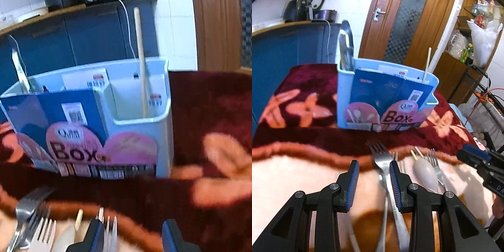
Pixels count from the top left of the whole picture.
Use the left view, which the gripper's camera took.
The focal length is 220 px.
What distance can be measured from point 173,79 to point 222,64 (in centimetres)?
106.6

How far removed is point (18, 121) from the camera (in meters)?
0.23

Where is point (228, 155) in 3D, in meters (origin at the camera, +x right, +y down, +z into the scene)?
(0.125, 0.032, 0.247)

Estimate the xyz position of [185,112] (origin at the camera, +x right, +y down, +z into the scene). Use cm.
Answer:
(9.0, -2.2, 32.6)

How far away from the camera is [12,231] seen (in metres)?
0.19

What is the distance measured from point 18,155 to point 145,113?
0.24 m

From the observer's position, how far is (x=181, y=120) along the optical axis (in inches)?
12.30

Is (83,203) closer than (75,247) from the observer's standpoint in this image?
No

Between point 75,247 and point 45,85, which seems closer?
point 75,247

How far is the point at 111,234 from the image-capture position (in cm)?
17.2

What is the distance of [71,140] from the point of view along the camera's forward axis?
0.695 ft

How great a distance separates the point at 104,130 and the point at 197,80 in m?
0.30

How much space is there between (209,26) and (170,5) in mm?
301

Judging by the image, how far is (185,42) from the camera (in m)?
1.42

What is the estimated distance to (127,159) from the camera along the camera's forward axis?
0.714 feet

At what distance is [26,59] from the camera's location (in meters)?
0.77

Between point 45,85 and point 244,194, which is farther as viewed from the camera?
point 45,85
